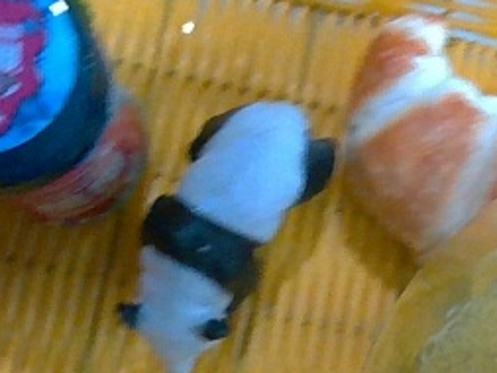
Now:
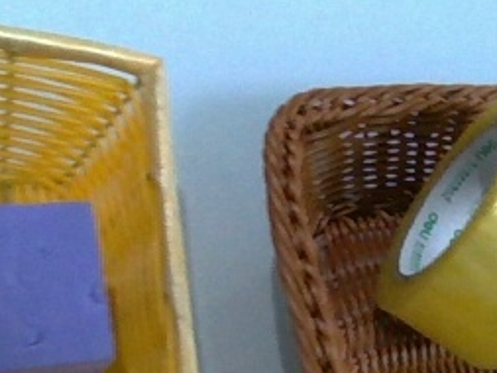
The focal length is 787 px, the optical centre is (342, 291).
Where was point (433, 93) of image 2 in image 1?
out of view
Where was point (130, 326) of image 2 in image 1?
out of view
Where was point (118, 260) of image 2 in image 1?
out of view
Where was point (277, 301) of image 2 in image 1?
out of view
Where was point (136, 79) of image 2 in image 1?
out of view
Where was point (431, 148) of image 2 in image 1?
out of view
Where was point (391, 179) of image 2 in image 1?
out of view
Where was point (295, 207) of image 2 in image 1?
out of view
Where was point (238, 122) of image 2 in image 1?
out of view
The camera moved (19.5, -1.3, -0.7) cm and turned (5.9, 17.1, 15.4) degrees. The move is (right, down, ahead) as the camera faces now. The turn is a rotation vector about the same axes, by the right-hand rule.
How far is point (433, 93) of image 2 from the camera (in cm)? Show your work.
In image 1: out of view, so can't triangulate
Depth by eye ≈ 36.3 cm
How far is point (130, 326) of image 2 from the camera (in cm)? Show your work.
In image 1: out of view, so can't triangulate
Depth by eye ≈ 30.5 cm
